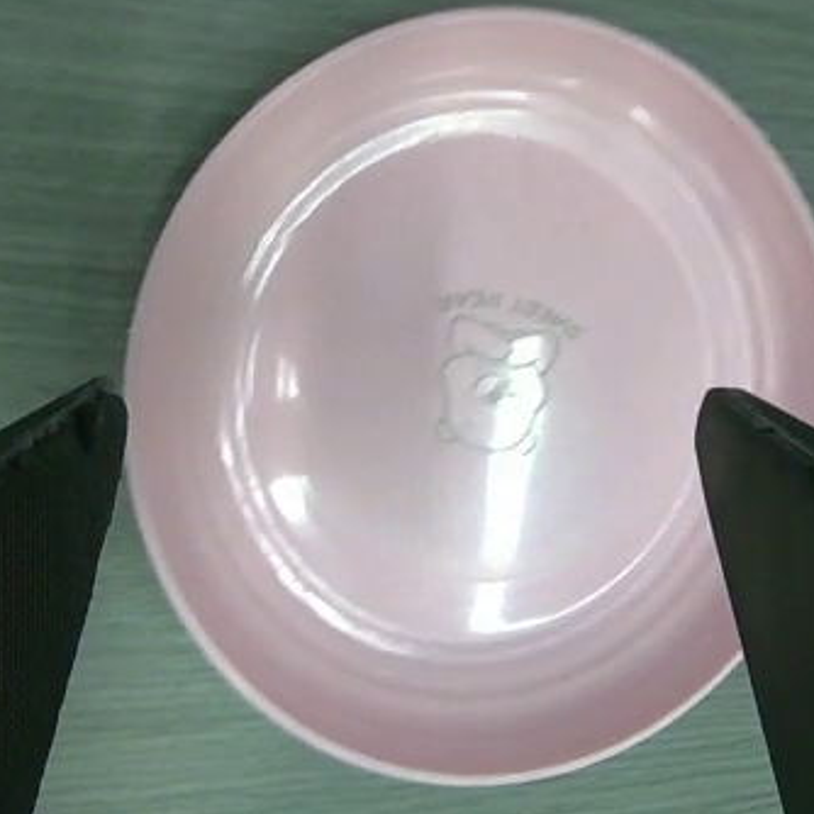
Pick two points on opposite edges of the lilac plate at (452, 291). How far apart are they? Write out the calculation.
Real span: about 19.4 cm
Opposite edges: (315, 744), (635, 38)
Span in pixels = sqrt((635 - 315)^2 + (744 - 38)^2) = 775 px
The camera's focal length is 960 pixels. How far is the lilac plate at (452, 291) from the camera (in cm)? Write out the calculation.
Distance = focal length * real span / span in pixels = 960 * 19.4 / 775 = 24.0 cm
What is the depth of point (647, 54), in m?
0.253
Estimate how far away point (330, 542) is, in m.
0.251
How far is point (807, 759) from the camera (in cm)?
10.9
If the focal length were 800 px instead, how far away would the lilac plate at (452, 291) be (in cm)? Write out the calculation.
Distance = focal length * real span / span in pixels = 800 * 19.4 / 775 = 20.0 cm
